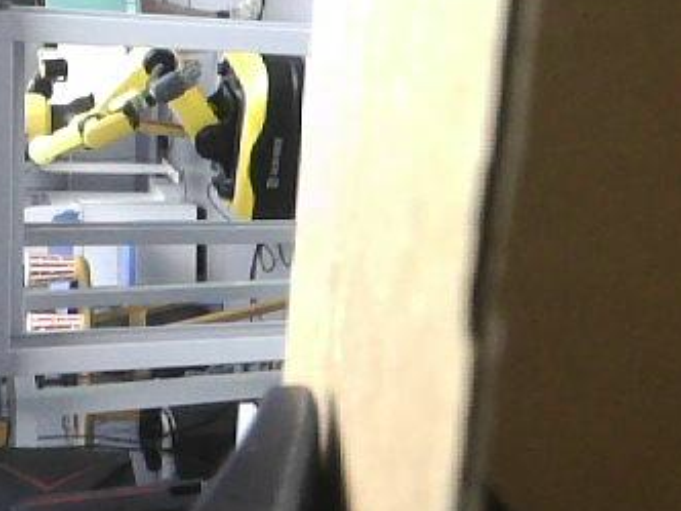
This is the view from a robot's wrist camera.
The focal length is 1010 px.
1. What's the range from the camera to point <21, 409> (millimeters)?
2002 millimeters
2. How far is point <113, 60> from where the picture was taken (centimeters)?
396.5 centimeters
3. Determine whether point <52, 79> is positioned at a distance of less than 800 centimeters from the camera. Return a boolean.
true
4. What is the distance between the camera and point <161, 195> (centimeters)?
447.8 centimeters
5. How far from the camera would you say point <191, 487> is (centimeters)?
178.5 centimeters
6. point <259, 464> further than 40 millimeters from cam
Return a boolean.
true
